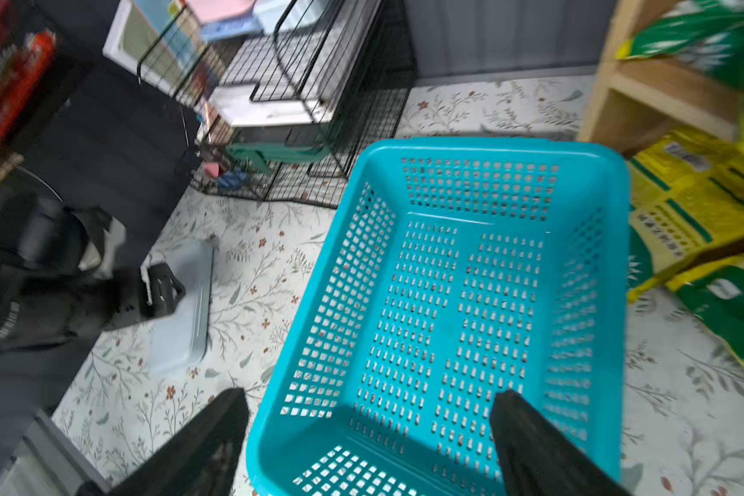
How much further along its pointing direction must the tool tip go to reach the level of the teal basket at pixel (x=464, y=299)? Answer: Close to 21.9 centimetres.
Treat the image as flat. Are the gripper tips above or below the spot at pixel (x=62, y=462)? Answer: The gripper tips appear above the spot at pixel (x=62, y=462) in the image.
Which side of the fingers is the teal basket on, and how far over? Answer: Probably 10.5 centimetres right.
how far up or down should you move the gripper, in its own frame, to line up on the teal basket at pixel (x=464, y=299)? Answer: It's 12.5 centimetres down in the gripper's frame.
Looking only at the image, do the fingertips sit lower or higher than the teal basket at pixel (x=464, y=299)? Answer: The fingertips are lower in the image.
